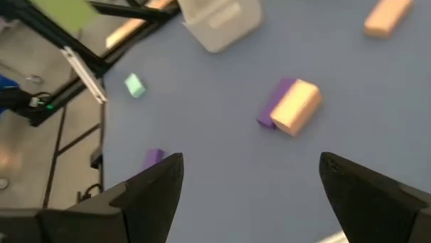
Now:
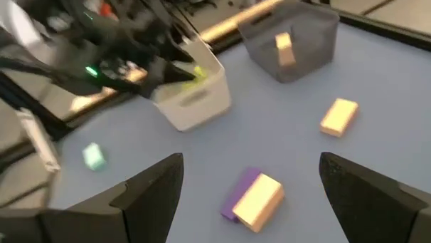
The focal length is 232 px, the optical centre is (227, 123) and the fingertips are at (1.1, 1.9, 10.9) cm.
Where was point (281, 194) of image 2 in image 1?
[319, 99]
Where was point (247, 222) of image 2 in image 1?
[284, 124]
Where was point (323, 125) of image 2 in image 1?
[368, 26]
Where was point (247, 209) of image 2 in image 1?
[283, 114]
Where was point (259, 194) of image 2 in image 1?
[296, 99]
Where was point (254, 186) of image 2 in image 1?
[290, 92]
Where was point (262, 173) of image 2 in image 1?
[298, 79]
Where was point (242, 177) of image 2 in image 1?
[278, 87]
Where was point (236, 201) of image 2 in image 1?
[272, 107]
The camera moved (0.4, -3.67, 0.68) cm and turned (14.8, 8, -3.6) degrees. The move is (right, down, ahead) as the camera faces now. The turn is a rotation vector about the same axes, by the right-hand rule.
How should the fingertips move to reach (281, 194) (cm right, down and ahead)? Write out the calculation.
Same point in image 1: (319, 99)
Lens distortion: small
With the camera's turn undone = (319, 99) rotated by (-14.8, -8, 3.6) degrees = (283, 164)
Shift in y = 164 - 194 = -30 px
Pixels from centre = 164 - 123 = 41 px
Depth = (focal length * move down - pixels from centre * move ahead) / shift = (232 * (-3.67) - 41 * 0.68) / (-30) = (-851.44 - 27.88) / (-30) = -879.32 / (-30) = 29.3 cm
Right of the camera ≈ 6.9 cm
Down from the camera ≈ 9.1 cm
From the fingertips = (right, down, depth) - fingertips = (6.9, 9.1, 29.3) - (1.1, 1.9, 10.9) = (5.8, 7.2, 18.4) cm
Between the fingers? no
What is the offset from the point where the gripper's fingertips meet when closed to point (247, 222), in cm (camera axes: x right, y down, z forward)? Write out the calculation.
Same point in image 1: (284, 124)
Lens distortion: small
With the camera's turn undone = (284, 124) rotated by (-14.8, -8, 3.6) degrees = (250, 187)
Shift in y = 187 - 222 = -35 px
Pixels from centre = 187 - 123 = 64 px
Depth = (focal length * move down - pixels from centre * move ahead) / shift = (232 * (-3.67) - 64 * 0.68) / (-35) = (-851.44 - 43.52) / (-35) = -894.96 / (-35) = 25.6 cm
Right of the camera = (x - centre x) * depth / focal length = (247 - 227) * 25.6 / 232 = 2.2 cm
Down from the camera = (y - centre y) * depth / focal length = (222 - 123) * 25.6 / 232 = 10.9 cm
From the fingertips = (right, down, depth) - fingertips = (2.2, 10.9, 25.6) - (1.1, 1.9, 10.9) = (1.1, 9.0, 14.7) cm
Between the fingers? no
